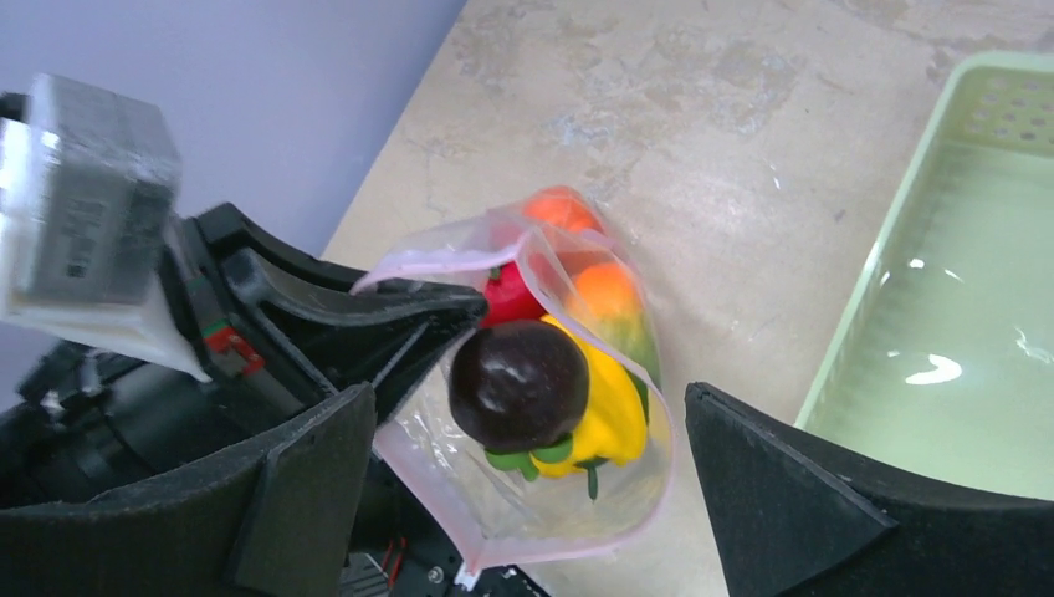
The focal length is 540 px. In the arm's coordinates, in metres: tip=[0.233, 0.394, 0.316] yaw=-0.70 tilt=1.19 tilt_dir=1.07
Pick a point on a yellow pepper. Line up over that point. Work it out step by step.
Yellow pepper: at (609, 435)
Where the gripper would land: (712, 455)
Error right in the image: about -0.026 m
Error up in the image: about 0.003 m
Image right, in the arm's axes = (cos(yaw), sin(yaw)) = (cos(-0.70), sin(-0.70)) = (0.765, -0.644)
Image up, in the arm's axes = (-sin(yaw), cos(yaw)) = (0.644, 0.765)
Move = error right * image right + error up * image up = -0.026 * (0.765, -0.644) + 0.003 * (0.644, 0.765) = (-0.018, 0.019) m
Goal = tip + move = (0.233, 0.394) + (-0.018, 0.019) = (0.215, 0.413) m
Length of the move = sqrt((-0.018)^2 + 0.019^2) = 0.026 m
Lined up already (within 0.02 m)? 0.026 >= 0.02, so no
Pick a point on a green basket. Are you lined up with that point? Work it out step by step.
Green basket: at (931, 394)
Where the gripper would land: (712, 455)
Error right in the image: about 0.143 m
Error up in the image: about 0.033 m
Image right, in the arm's axes = (cos(yaw), sin(yaw)) = (cos(-0.70), sin(-0.70)) = (0.765, -0.644)
Image up, in the arm's axes = (-sin(yaw), cos(yaw)) = (0.644, 0.765)
Move = error right * image right + error up * image up = 0.143 * (0.765, -0.644) + 0.033 * (0.644, 0.765) = (0.131, -0.067) m
Goal = tip + move = (0.233, 0.394) + (0.131, -0.067) = (0.364, 0.327) m
Length of the move = sqrt(0.131^2 + (-0.067)^2) = 0.147 m
Lined up (within 0.02 m)? 0.147 >= 0.02, so no
